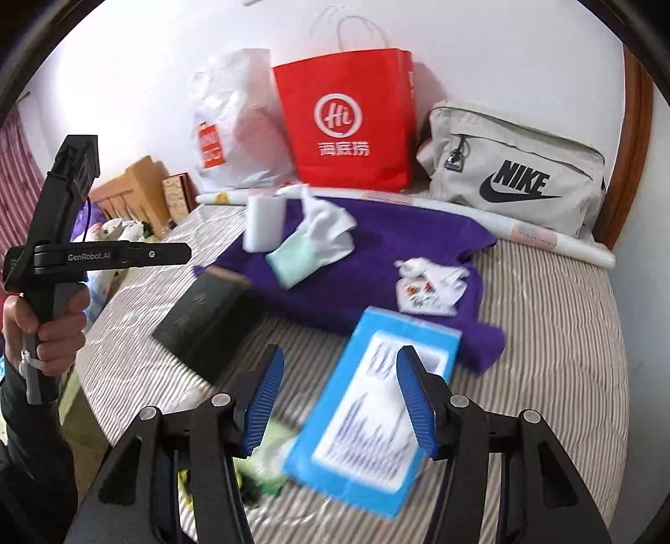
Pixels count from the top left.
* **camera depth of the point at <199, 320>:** 9.4 inches
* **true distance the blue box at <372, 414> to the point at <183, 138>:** 36.6 inches
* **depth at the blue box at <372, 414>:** 6.5 inches
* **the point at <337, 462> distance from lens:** 5.6 inches
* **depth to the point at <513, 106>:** 12.5 inches
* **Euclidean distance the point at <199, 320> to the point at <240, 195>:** 13.7 inches
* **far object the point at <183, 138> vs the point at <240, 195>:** the point at <183, 138>
